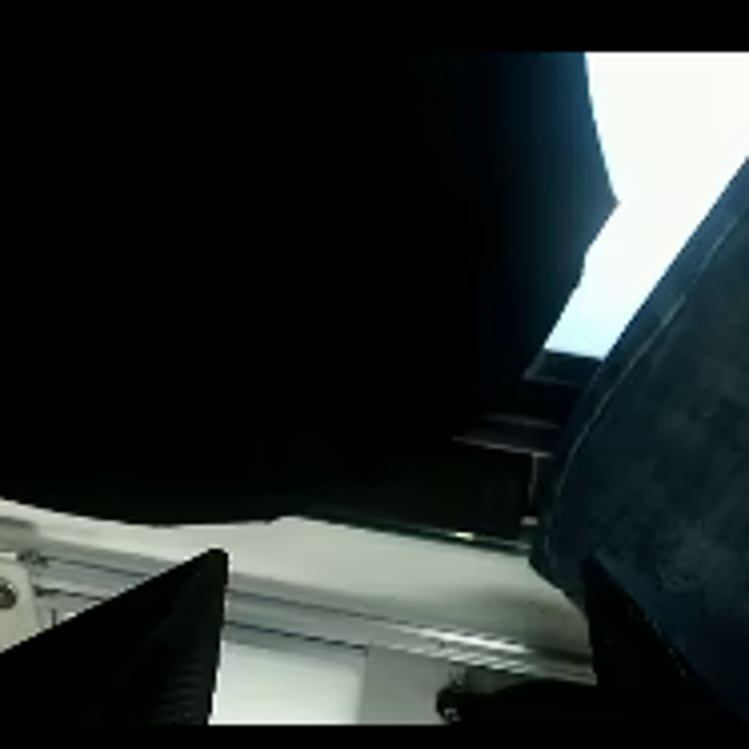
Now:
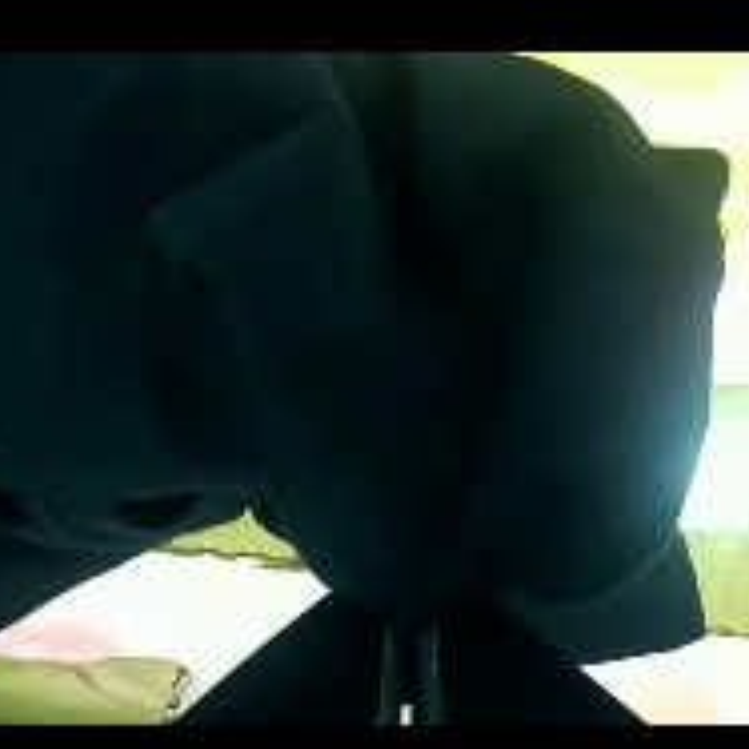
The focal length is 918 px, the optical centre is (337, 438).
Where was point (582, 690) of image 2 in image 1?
on the gripper
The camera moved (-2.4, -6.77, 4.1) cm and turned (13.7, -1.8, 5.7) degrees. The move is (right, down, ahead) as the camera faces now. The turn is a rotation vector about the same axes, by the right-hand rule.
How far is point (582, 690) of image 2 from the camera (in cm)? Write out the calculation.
In image 1: it moves with the camera, so can't triangulate
Depth by eye ≈ 10.9 cm
